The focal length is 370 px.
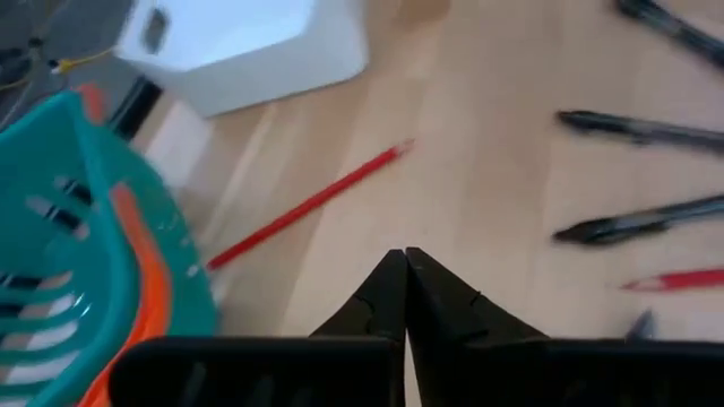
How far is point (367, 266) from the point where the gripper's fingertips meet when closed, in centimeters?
12.5

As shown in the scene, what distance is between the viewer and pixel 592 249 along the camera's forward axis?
0.200 m

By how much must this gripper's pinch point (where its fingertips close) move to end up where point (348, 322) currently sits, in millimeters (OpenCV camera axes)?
(-13, 1, -45)

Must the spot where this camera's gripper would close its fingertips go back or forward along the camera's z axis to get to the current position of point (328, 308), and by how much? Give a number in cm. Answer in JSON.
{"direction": "forward", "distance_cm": 11.7}

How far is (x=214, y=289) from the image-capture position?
25.7 centimetres

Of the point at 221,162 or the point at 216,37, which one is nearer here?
the point at 221,162

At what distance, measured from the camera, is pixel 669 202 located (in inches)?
7.90

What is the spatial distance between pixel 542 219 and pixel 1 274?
0.401m

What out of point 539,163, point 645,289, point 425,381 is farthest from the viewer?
point 539,163

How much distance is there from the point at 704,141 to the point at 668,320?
10.8 centimetres

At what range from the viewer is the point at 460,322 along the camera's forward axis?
0.213ft

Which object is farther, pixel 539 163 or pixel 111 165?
pixel 539 163

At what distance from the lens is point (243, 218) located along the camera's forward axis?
279mm

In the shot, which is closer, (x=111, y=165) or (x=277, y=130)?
(x=111, y=165)

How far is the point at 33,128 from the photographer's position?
273mm

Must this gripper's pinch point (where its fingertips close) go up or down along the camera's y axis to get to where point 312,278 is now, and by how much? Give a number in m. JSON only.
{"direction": "down", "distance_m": 0.027}

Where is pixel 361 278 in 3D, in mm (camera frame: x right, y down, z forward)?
(-2, 45, 230)

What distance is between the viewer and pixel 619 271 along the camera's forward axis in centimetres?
19.1

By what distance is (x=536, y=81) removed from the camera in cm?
26.3

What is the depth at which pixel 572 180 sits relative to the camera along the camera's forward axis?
22.2cm

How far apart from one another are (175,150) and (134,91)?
0.361ft

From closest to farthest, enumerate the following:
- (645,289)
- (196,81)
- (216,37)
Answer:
(645,289) → (196,81) → (216,37)

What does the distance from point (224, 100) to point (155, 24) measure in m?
0.105

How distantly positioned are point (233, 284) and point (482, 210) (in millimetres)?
174

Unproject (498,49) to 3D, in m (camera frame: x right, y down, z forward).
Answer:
(0.105, -0.125, 0.288)

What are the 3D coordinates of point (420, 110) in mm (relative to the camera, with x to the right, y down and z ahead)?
(42, -75, 281)

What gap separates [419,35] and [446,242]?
0.197m
